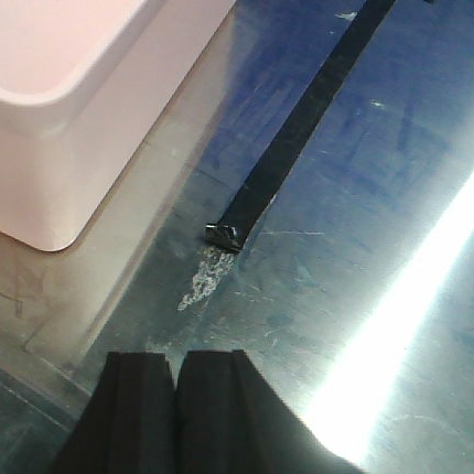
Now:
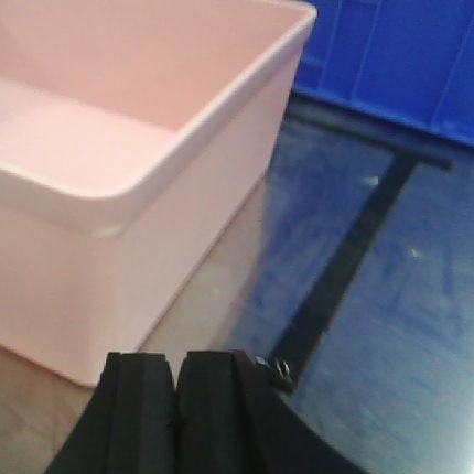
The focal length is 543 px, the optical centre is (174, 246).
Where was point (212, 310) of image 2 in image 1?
[167, 171]
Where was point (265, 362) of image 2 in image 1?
[214, 226]
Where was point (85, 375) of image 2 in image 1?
[42, 243]
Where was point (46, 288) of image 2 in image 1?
out of view
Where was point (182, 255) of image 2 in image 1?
[135, 119]
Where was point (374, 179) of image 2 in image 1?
[351, 14]
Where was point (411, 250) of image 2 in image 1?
[374, 102]
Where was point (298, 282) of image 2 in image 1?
[255, 139]
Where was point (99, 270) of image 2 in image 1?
[43, 160]
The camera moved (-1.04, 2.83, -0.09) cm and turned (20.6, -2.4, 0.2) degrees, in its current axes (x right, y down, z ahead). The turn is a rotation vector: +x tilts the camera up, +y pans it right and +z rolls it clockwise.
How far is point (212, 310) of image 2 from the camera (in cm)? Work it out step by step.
Match in image 1: (167, 171)
Lens distortion: small
Corrected for the turn = (167, 171) rotated by (-20.6, 2.4, -0.2) degrees = (190, 369)
Disparity in y = 369 - 310 = 59 px
Pixels from centre = 369 - 246 = 123 px
Depth = (focal length * move down - pixels from centre * move ahead) / disparity = (543 * 2.83 - 123 * (-0.09)) / 59 = (1536.69 - (-11.07)) / 59 = 1547.76 / 59 = 26.2 cm
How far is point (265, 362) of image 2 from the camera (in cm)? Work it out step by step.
Match in image 1: (214, 226)
Lens distortion: small
Corrected for the turn = (214, 226) rotated by (-20.6, 2.4, -0.2) degrees = (240, 428)
Disparity in y = 428 - 362 = 66 px
Pixels from centre = 428 - 246 = 182 px
Depth = (focal length * move down - pixels from centre * move ahead) / disparity = (543 * 2.83 - 182 * (-0.09)) / 66 = (1536.69 - (-16.38)) / 66 = 1553.07 / 66 = 23.5 cm
